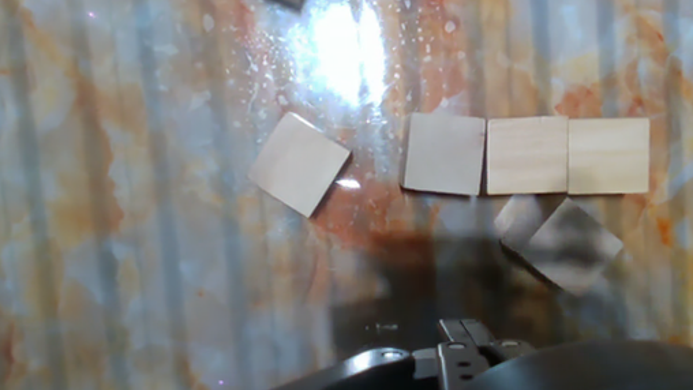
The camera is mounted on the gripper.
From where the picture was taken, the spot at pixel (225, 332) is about 450 mm away.
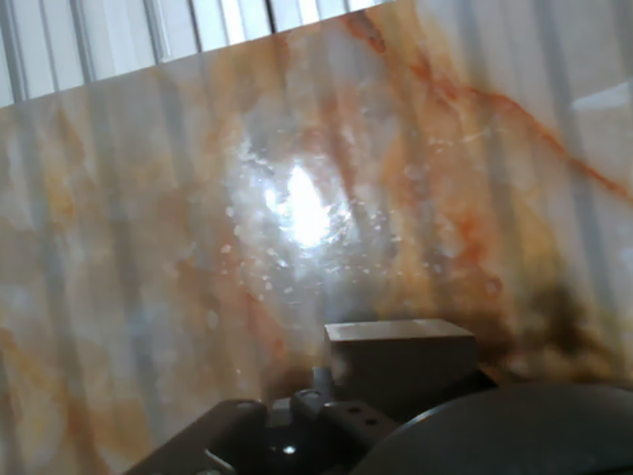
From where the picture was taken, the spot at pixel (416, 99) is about 358 mm away.
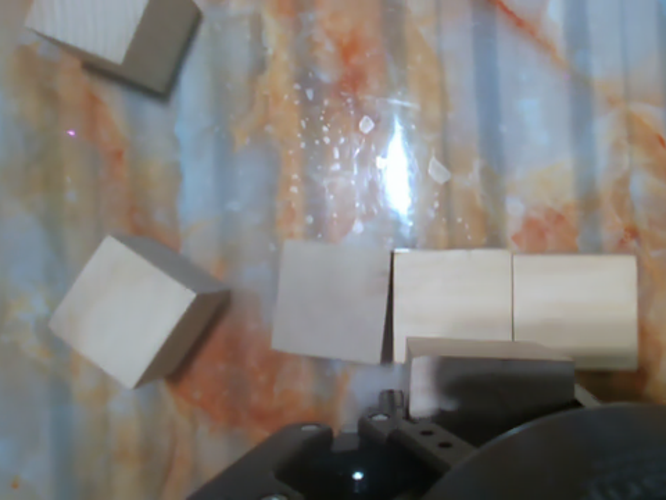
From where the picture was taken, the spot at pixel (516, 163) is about 308 mm away.
